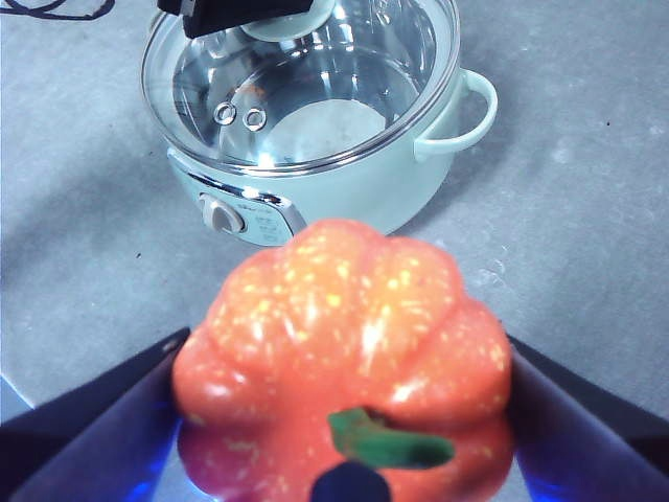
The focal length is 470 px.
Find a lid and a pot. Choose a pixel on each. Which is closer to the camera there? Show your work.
Lid: pixel (315, 85), depth ≈ 47.1 cm
Pot: pixel (345, 195), depth ≈ 32.9 cm
Comparison: 32.9 < 47.1
Closer: pot
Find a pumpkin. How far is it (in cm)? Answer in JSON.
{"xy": [345, 344], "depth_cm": 8.8}
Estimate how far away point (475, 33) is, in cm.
53.1
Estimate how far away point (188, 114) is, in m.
0.386
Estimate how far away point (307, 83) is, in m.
0.469
